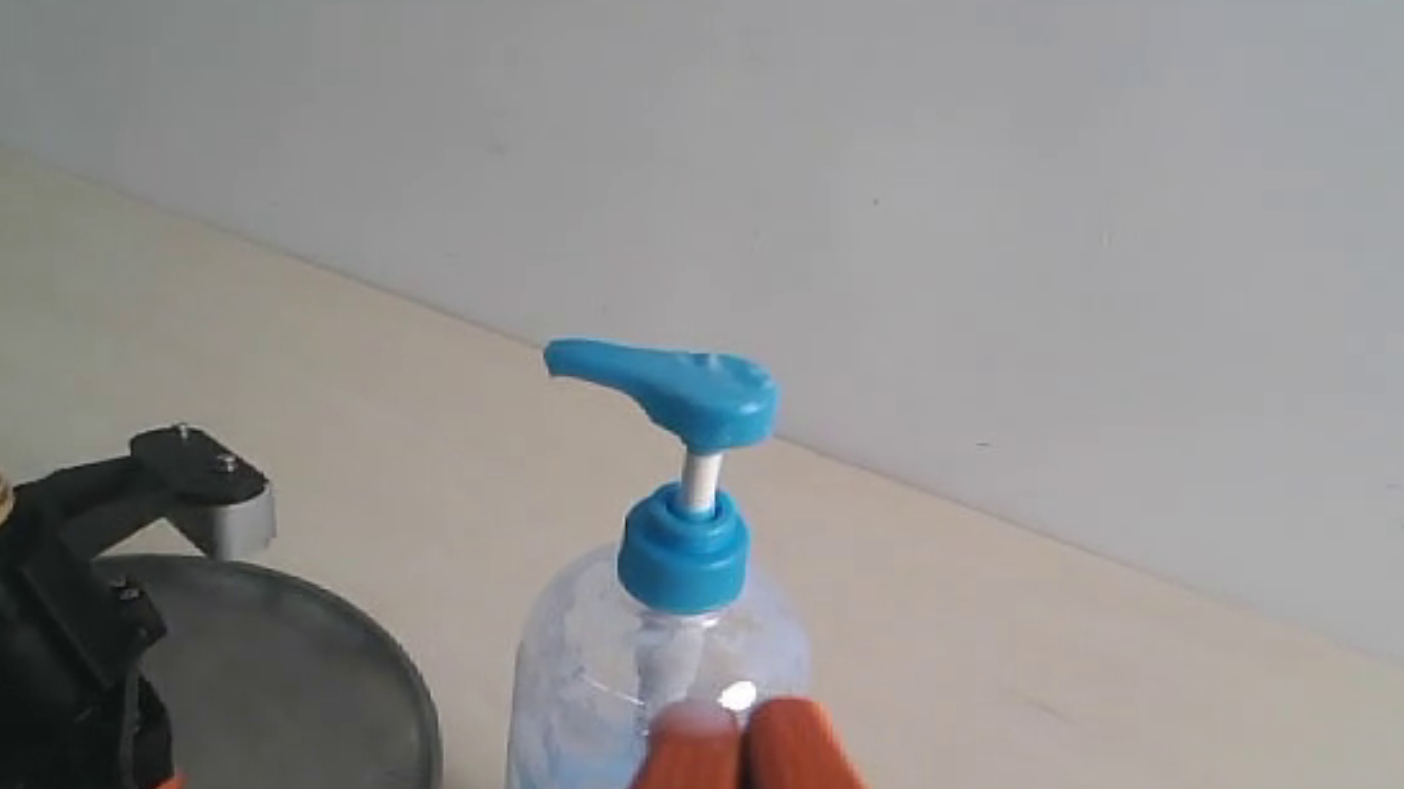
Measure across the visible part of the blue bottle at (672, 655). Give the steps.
Actual span ~ 8.4 cm
Endpoints: (521, 641), (809, 669)
Span in the image = sqrt((809 - 521)**2 + (669 - 641)**2) = 289 px
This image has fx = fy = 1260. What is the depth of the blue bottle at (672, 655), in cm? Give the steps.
Distance = focal length * actual span / span in the image = 1260 * 8.4 / 289 = 36.6 cm
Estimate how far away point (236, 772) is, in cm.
51.2
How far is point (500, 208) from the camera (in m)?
0.783
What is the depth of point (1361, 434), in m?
0.628
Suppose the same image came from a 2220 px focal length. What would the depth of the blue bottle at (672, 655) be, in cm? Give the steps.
Distance = focal length * actual span / span in the image = 2220 * 8.4 / 289 = 64.5 cm
